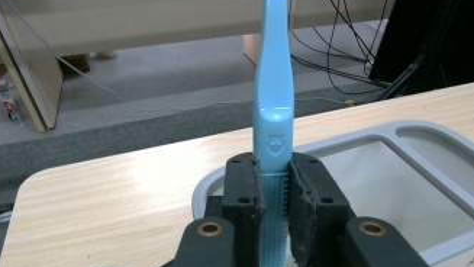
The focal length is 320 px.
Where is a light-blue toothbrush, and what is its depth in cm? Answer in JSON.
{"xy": [273, 92], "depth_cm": 9.3}
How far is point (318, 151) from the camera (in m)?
0.168
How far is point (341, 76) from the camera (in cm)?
182.2
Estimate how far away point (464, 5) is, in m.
1.121
